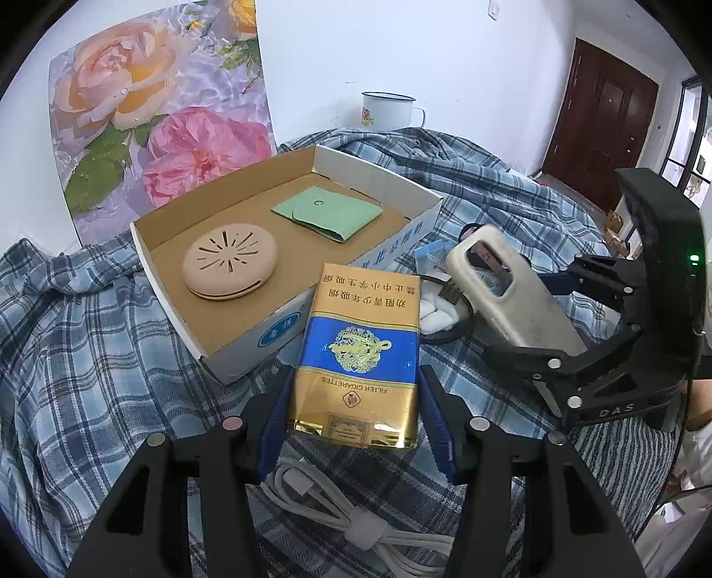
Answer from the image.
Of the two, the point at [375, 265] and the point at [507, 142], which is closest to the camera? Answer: the point at [375, 265]
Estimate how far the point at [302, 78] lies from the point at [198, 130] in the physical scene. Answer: approximately 25.9cm
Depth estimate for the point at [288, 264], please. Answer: approximately 21.6cm
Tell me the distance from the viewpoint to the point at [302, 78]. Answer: approximately 37.9cm
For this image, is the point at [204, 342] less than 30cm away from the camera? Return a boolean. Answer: true
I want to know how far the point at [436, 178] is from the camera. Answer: approximately 32.0cm
